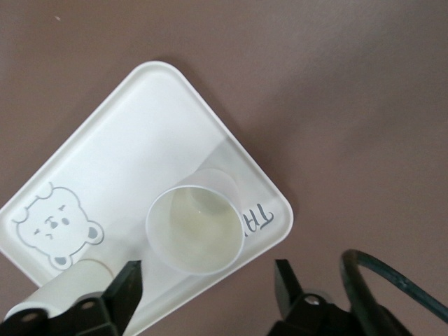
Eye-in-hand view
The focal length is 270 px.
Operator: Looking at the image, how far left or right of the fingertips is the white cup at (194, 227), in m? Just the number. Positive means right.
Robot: -0.020
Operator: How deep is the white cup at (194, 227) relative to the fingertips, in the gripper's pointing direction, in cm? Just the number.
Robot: 11.9
